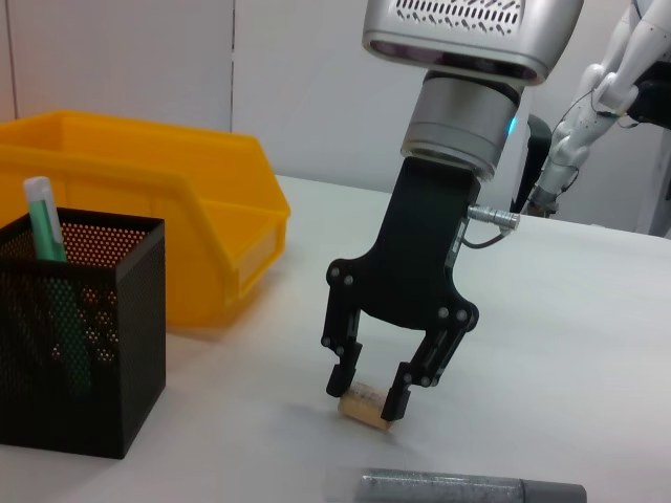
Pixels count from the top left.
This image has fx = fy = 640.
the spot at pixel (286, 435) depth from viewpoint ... 366 millimeters
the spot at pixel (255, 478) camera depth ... 332 millimeters
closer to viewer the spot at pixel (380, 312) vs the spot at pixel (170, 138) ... the spot at pixel (380, 312)
